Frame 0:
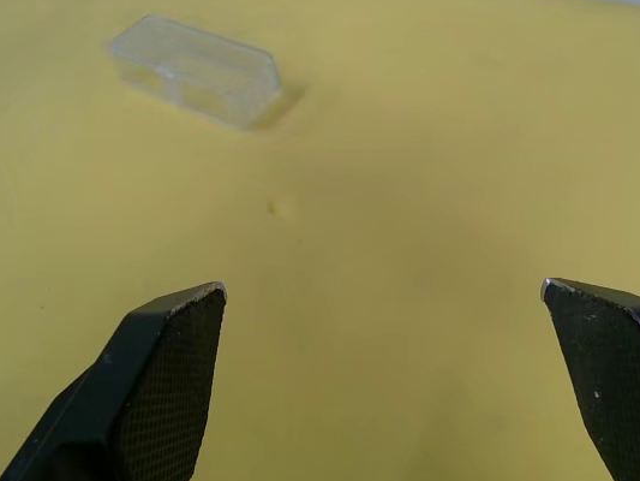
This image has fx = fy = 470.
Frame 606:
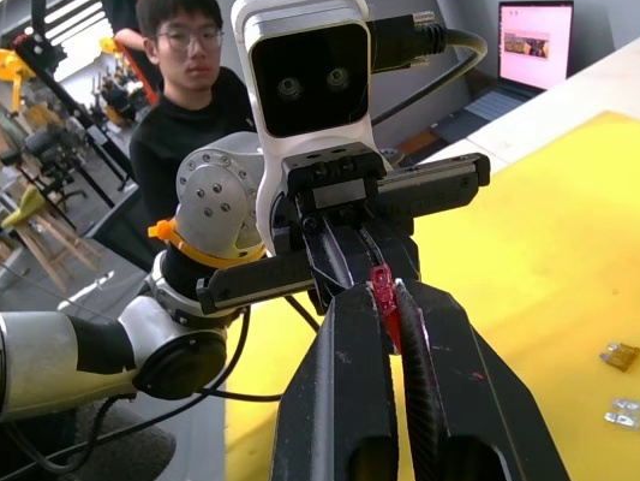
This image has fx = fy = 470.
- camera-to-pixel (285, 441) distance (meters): 0.061
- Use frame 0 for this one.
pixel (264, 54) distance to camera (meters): 0.268
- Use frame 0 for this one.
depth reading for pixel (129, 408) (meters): 0.061
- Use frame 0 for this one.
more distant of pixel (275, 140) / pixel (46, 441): pixel (275, 140)
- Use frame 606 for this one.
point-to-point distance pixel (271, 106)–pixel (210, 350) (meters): 0.223
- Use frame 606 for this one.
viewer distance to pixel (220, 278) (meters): 0.178
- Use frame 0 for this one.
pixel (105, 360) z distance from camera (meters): 0.066
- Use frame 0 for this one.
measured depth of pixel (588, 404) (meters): 0.082
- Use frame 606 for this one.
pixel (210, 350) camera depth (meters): 0.345
